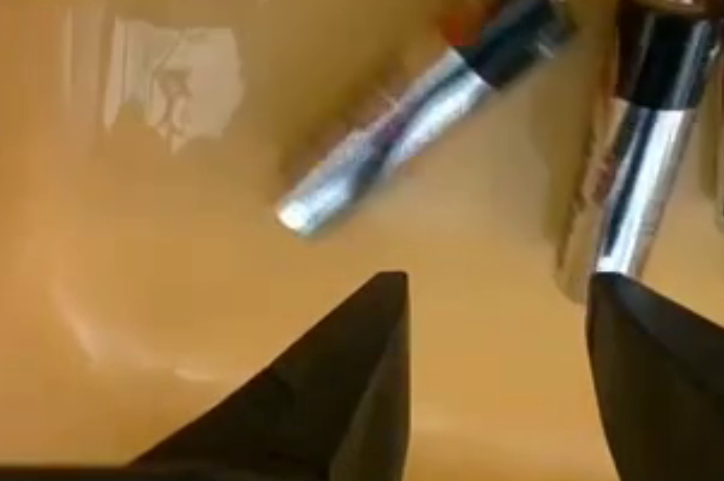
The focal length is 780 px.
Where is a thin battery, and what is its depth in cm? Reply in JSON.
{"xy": [667, 15], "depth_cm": 11.1}
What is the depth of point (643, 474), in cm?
8.7
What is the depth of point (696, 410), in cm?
7.4
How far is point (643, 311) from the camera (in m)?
0.092
